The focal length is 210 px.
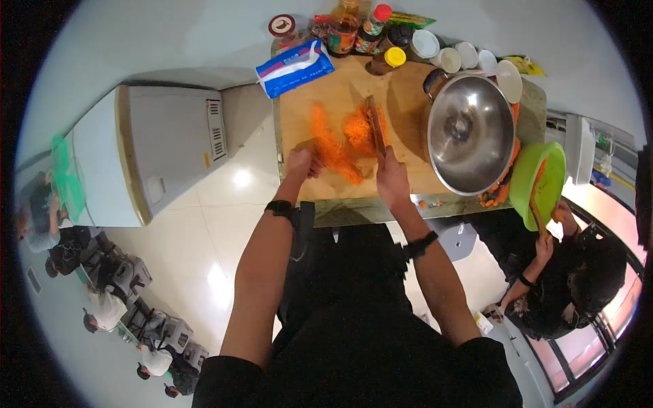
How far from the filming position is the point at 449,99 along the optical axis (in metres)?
0.498

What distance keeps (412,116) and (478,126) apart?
23.4 cm

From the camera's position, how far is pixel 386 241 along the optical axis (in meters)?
0.698

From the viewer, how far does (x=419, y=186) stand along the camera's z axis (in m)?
0.629

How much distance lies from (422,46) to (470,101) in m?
0.229

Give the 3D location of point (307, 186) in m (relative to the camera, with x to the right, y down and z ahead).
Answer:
(-0.074, -0.034, 0.599)

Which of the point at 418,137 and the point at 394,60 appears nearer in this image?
the point at 394,60

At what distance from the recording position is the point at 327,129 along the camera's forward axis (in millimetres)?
528

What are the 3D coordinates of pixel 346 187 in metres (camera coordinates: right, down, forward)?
(0.038, -0.032, 0.609)

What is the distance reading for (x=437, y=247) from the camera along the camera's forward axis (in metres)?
0.402

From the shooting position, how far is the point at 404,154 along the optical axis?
1.887ft

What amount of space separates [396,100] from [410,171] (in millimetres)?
220

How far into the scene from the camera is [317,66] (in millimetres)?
407

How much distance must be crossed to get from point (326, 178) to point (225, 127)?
38.21 inches

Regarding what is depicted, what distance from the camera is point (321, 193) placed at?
60.6 centimetres

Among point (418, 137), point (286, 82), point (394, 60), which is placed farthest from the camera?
point (418, 137)

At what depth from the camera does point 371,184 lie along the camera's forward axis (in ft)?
2.044

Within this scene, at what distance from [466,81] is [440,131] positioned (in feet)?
0.612

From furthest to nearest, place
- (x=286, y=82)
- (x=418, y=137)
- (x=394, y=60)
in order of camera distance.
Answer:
(x=418, y=137)
(x=286, y=82)
(x=394, y=60)

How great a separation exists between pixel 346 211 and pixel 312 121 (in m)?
0.294

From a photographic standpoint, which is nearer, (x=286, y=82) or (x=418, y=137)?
(x=286, y=82)

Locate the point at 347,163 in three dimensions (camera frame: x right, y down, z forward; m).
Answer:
(0.040, -0.096, 0.561)
